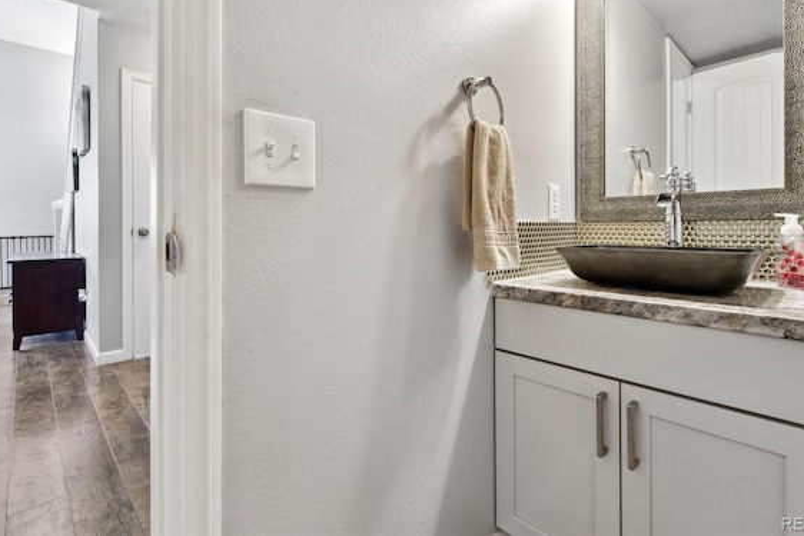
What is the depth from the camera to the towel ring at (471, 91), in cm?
112.5
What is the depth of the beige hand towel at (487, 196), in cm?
107.8
